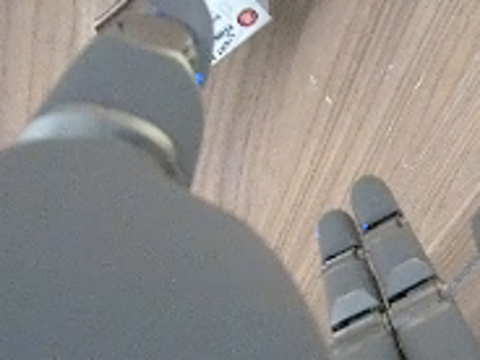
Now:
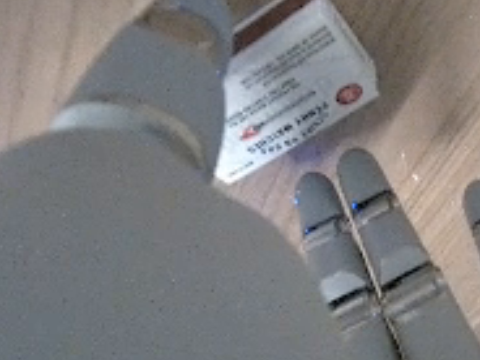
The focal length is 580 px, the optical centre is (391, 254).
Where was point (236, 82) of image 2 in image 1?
hidden
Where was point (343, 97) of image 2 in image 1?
[243, 20]
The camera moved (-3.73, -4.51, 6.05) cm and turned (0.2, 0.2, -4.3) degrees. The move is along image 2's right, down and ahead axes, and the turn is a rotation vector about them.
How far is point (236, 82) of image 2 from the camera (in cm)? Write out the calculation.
Match in image 1: hidden, so can't triangulate
Depth ~ 14.3 cm
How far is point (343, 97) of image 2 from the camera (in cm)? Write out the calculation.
Match in image 1: (243, 20)
Lens distortion: small, but non-square pixels can throw off triangulation
Depth ~ 16.1 cm
